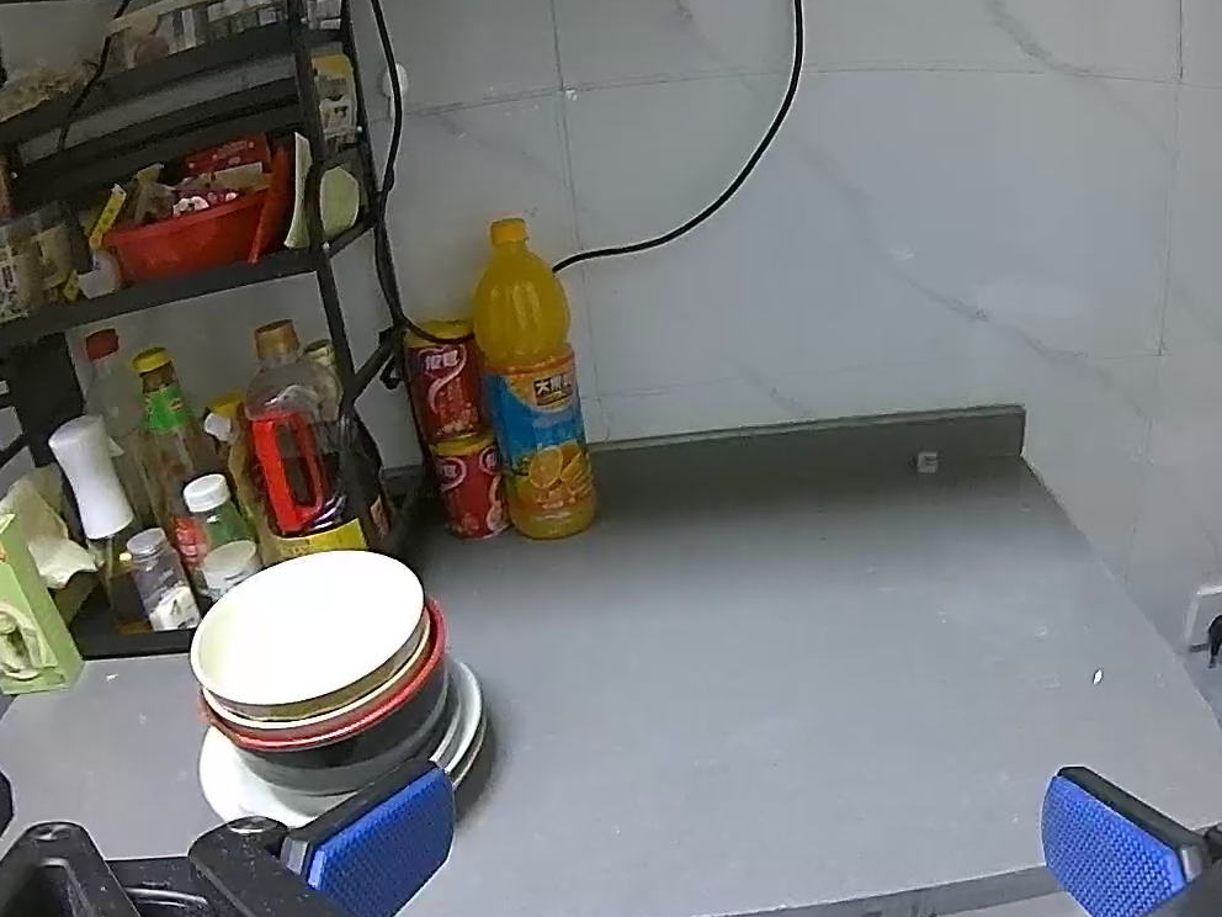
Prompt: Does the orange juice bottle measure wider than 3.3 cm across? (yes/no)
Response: yes

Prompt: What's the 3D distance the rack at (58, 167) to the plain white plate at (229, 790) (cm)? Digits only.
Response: 60.3

